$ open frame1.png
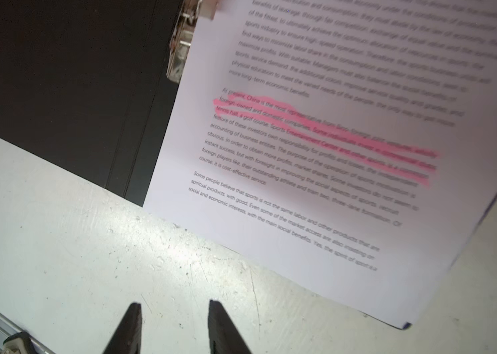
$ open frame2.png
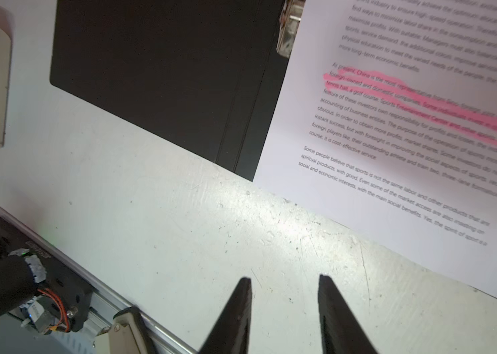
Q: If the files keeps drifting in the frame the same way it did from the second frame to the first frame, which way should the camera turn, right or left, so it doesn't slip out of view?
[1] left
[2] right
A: [1] left
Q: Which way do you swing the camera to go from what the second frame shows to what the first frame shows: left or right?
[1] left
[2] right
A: [2] right
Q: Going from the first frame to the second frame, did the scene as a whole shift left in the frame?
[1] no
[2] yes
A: [1] no
